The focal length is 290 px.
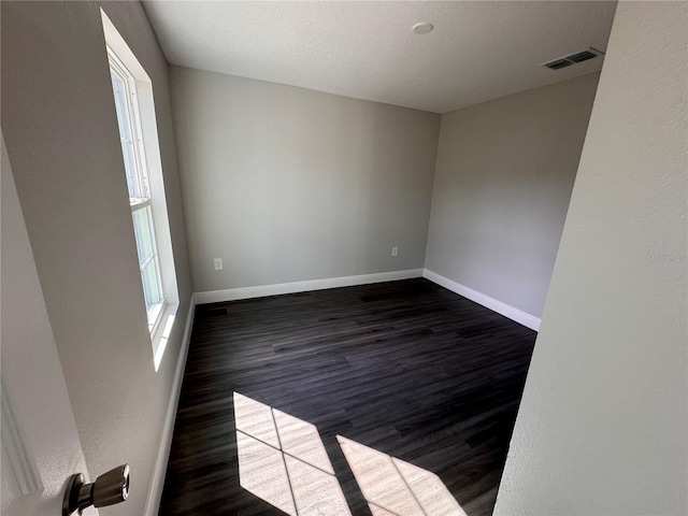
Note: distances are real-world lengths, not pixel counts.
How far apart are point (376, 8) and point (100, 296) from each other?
1.89 meters

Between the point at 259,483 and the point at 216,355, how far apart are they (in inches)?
45.9

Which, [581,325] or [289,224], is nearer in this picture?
[581,325]

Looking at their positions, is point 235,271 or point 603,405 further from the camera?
point 235,271

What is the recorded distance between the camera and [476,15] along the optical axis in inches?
64.2

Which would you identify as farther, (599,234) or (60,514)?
(599,234)

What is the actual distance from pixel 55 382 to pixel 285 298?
9.97 ft

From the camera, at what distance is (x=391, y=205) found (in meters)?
3.84

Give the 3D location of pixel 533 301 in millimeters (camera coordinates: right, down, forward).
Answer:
(1889, 434, 2871)

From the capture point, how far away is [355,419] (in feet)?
5.64

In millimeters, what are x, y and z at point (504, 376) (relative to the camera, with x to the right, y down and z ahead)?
(1201, 888, 2154)

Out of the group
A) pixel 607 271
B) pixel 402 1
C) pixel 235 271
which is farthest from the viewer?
pixel 235 271

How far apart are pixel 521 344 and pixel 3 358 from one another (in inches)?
122

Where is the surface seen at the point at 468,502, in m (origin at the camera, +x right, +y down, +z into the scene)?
(0.56, 1.10, 1.30)

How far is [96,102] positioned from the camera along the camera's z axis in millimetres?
902

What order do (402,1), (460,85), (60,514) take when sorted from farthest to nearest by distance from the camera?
(460,85)
(402,1)
(60,514)

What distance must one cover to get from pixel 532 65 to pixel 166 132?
9.38ft

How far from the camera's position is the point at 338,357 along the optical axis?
2.31 metres

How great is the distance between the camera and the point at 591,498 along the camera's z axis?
2.51ft

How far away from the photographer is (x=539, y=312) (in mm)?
2811

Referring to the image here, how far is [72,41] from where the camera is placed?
0.76m

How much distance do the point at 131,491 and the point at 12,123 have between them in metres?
1.11

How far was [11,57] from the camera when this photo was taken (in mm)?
534
